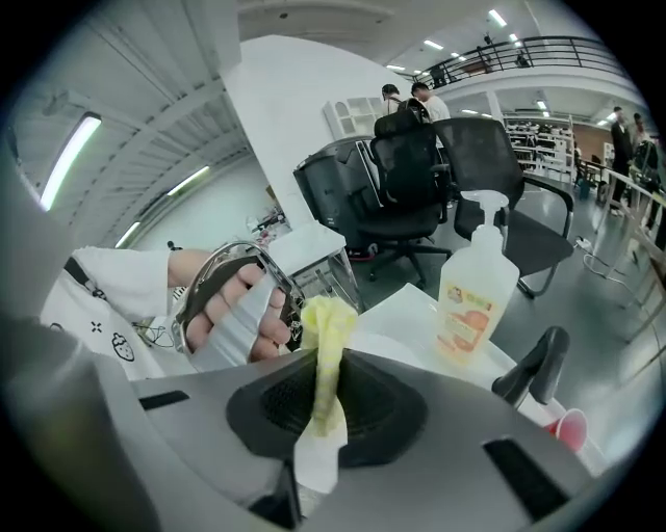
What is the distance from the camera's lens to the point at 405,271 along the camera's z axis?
45.86 inches

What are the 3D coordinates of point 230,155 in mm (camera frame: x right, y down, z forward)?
(-2516, -2852, 2905)

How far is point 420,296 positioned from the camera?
402 mm

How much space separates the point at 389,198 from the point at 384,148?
1.349ft

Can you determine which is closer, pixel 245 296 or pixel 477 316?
pixel 245 296

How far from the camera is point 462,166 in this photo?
533mm

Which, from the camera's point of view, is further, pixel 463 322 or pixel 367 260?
pixel 367 260

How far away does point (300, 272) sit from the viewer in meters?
0.879

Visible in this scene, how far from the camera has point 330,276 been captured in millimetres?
1606

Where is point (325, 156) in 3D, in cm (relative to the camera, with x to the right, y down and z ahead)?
(-6.4, -88.5, 104.3)

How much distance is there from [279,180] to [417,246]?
1572 mm

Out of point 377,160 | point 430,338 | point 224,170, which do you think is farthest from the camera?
point 224,170

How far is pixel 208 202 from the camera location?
3040 mm

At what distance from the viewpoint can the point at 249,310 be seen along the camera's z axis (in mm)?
92

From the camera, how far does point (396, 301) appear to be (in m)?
0.428

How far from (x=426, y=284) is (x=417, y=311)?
781 mm

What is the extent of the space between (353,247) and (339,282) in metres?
0.349
